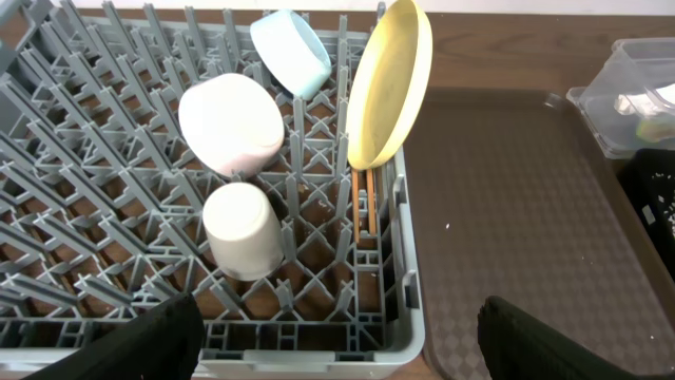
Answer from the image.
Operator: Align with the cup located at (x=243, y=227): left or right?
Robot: left
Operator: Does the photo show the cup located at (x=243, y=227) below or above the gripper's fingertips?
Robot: above
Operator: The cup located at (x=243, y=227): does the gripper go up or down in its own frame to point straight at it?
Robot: down
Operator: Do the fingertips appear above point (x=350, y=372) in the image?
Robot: yes
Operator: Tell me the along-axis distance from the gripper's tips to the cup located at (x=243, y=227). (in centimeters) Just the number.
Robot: 17.5
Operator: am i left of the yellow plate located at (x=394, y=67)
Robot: yes
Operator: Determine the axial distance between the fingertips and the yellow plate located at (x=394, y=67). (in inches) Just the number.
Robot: 13.7
